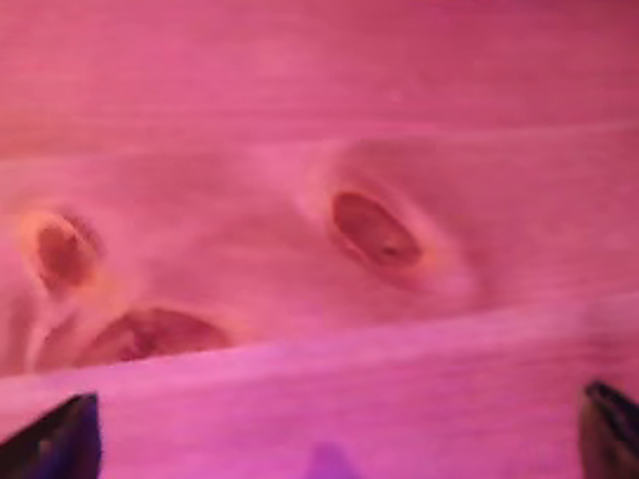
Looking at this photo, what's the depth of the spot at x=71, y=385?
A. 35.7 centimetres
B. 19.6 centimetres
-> B.
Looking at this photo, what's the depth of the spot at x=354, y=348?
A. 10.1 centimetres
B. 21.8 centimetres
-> B.
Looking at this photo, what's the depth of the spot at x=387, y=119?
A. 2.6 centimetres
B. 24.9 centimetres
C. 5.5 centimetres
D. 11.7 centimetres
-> B.
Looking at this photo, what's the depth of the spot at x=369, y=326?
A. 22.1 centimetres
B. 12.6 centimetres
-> A.
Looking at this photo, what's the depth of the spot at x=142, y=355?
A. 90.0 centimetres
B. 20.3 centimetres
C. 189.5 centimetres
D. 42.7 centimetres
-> B.
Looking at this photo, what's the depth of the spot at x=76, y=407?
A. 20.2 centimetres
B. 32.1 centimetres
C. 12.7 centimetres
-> C.
